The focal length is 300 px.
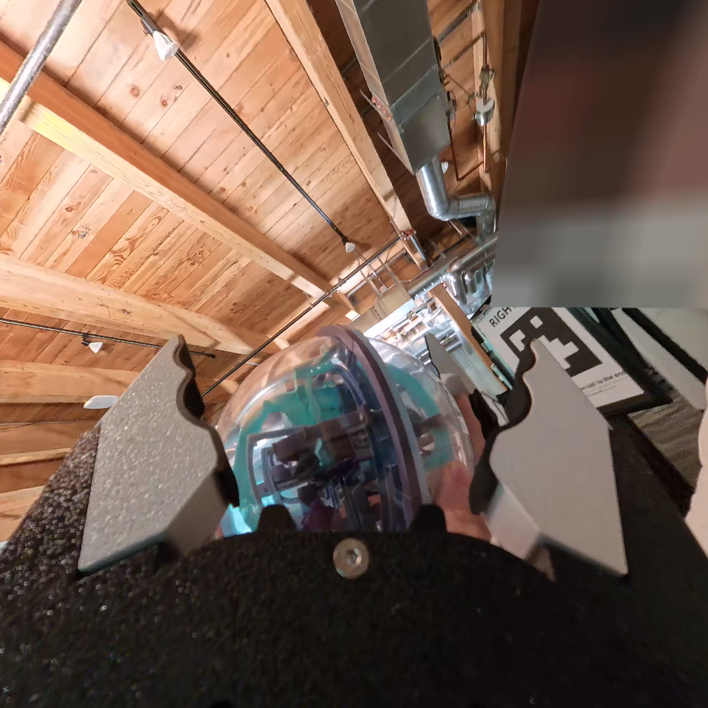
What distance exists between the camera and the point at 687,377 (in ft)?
8.281

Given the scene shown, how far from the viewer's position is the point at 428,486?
4.86 inches

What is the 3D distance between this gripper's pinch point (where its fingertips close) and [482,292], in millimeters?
5215

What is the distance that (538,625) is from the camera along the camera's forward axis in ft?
0.140

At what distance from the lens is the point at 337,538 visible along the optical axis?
5.2 centimetres

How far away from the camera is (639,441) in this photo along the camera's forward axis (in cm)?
53.0

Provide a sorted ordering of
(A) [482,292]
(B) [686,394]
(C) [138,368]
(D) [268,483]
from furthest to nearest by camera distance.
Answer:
(A) [482,292]
(C) [138,368]
(B) [686,394]
(D) [268,483]

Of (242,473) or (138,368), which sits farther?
(138,368)

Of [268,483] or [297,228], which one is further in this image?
[297,228]

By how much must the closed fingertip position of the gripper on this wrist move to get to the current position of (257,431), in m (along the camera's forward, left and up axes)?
(-0.011, 0.046, -0.051)

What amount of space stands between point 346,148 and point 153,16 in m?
1.451

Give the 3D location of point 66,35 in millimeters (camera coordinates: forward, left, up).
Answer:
(1455, 1406, 1557)

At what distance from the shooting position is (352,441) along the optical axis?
12.7cm

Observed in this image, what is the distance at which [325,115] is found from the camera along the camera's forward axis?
7.569 ft

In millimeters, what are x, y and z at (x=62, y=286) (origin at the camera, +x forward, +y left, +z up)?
(2303, 2263, 522)

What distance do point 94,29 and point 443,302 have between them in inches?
149.52

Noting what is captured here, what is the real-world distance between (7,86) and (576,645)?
7.427 ft

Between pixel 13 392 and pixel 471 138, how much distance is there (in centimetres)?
510.6

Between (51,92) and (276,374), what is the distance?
2.336 metres

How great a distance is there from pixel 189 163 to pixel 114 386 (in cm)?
272.1

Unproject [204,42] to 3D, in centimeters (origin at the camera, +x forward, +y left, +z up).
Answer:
(168.4, 84.8, 176.8)

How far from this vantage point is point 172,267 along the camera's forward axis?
279.2 centimetres

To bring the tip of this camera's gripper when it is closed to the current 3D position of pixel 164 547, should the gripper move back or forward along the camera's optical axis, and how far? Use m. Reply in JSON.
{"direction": "back", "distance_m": 0.096}

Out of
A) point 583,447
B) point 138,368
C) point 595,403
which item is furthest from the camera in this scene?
point 138,368

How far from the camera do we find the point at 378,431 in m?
0.126

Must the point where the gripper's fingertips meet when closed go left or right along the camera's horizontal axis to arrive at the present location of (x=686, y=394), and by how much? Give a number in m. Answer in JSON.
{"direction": "right", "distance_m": 2.884}

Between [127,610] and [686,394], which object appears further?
[686,394]
